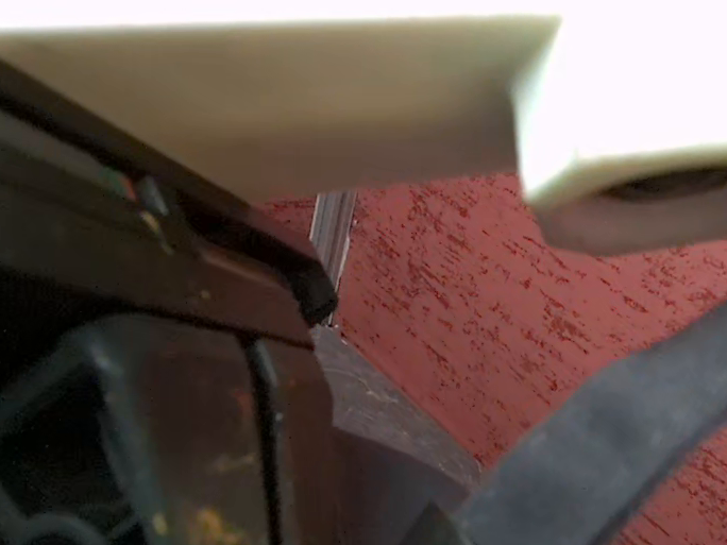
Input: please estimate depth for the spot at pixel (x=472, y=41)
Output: 2.8 inches
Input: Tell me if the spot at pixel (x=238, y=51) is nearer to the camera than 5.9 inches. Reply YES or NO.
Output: YES
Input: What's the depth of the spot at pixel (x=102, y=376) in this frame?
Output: 2.8 inches
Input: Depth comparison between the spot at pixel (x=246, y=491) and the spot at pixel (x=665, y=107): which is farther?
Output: the spot at pixel (x=246, y=491)
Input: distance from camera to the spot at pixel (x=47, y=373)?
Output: 2.8 inches
